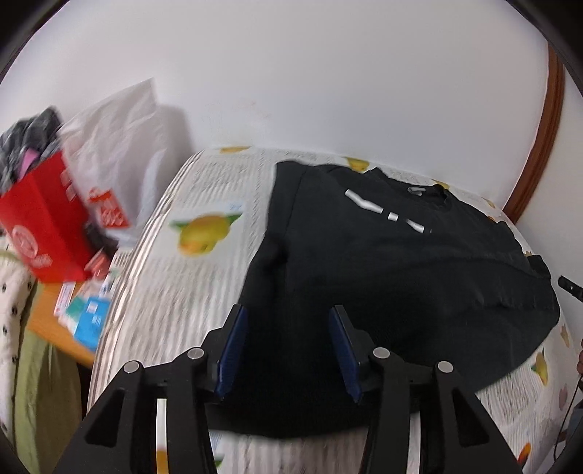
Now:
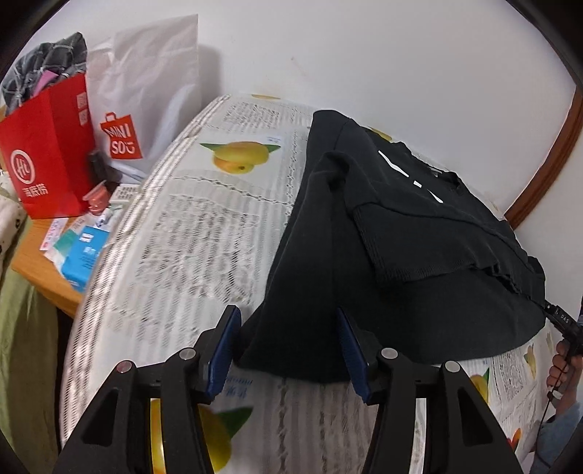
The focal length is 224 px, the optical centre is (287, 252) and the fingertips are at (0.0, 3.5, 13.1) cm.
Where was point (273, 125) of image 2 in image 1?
[238, 186]
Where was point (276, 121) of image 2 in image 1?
[243, 178]
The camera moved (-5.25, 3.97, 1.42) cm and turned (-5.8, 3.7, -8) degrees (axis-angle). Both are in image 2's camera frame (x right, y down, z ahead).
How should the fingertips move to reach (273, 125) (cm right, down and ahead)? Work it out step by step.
In image 1: (238, 186)
Lens distortion: large, but it has little effect on this depth
Corrected for the turn = (238, 186) rotated by (5.8, -3.7, 8) degrees = (232, 152)
Shift in x = 232 - 273 = -41 px
Pixels from centre = 232 - 287 = -55 px
Depth = (focal length * move right - pixels from centre * move ahead) / shift = (224 * (-5.25) - (-55) * 1.42) / (-41) = (-1176 - (-78.1)) / (-41) = -1097.9 / (-41) = 26.8 cm
Right of the camera: about -1.9 cm
Down from the camera: about -17.1 cm
Offset = (right, down, depth) - fingertips = (-1.9, -17.1, 26.8) - (0.0, 3.5, 13.1) = (-1.9, -20.6, 13.7) cm
Is that point where the fingertips would close? no
